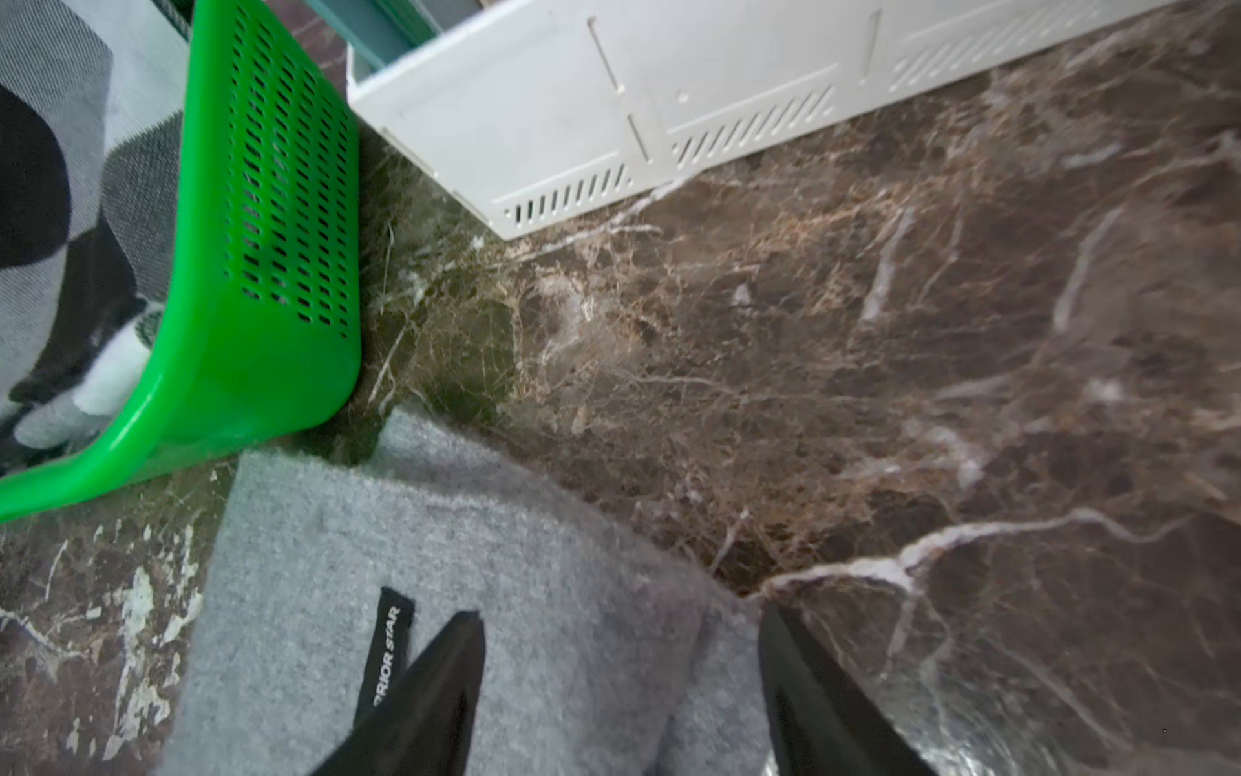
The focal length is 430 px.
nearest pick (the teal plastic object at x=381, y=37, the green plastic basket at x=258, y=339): The teal plastic object.
